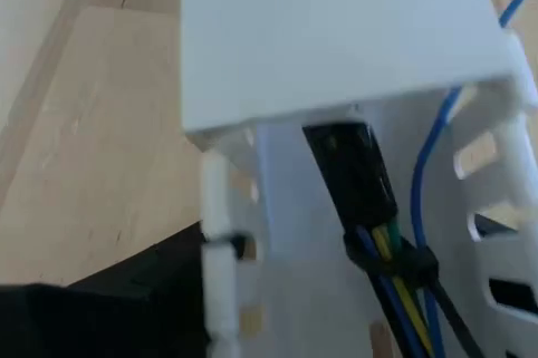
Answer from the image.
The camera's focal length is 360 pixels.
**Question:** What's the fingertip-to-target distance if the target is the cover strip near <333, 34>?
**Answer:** roughly 6.1 cm

